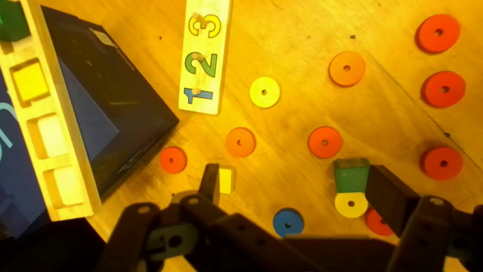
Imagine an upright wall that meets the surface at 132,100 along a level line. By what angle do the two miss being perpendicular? 89°
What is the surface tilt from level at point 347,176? 1°
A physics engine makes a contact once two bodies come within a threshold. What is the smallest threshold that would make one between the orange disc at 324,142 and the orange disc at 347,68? 1.9 inches
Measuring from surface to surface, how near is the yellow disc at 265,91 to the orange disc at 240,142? 1.3 inches
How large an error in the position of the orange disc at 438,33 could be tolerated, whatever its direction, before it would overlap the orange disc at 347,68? 2.0 inches
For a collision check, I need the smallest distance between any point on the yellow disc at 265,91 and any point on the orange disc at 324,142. 2.2 inches
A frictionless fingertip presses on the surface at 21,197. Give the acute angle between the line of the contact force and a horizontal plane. 89°
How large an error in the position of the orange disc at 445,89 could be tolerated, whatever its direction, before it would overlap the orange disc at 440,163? 1.7 inches
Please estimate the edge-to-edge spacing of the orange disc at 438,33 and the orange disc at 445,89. 0.8 inches
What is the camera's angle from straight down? 17°
